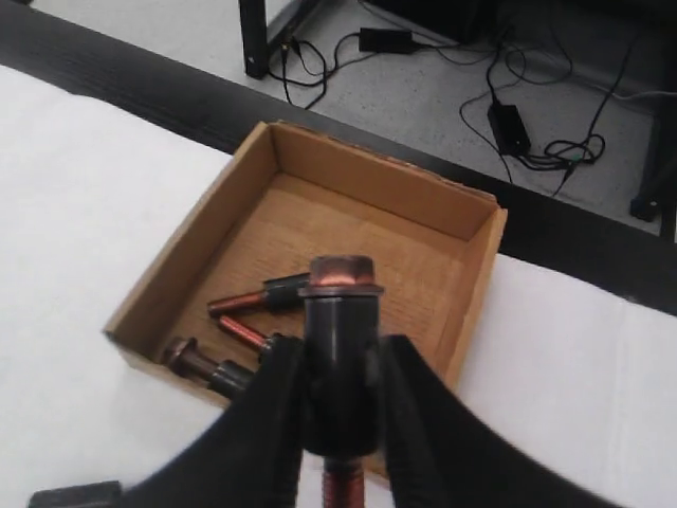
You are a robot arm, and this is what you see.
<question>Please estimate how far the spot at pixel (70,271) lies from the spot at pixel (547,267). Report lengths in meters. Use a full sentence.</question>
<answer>The 3D distance between the spot at pixel (70,271) and the spot at pixel (547,267) comes to 0.28 m.</answer>
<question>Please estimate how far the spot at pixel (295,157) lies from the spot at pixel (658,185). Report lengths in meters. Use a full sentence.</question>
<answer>The 3D distance between the spot at pixel (295,157) and the spot at pixel (658,185) comes to 1.19 m.</answer>
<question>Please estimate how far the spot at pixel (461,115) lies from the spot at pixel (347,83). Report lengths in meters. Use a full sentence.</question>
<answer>The 3D distance between the spot at pixel (461,115) and the spot at pixel (347,83) comes to 0.34 m.</answer>
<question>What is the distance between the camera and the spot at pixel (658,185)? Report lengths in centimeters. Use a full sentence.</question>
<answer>The camera is separated from the spot at pixel (658,185) by 123 cm.</answer>
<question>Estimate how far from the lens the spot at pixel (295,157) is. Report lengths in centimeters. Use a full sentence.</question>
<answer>Measured from the camera, the spot at pixel (295,157) is 33 cm away.</answer>
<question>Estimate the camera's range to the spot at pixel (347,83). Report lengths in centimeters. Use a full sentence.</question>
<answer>The spot at pixel (347,83) appears at a camera distance of 152 cm.</answer>
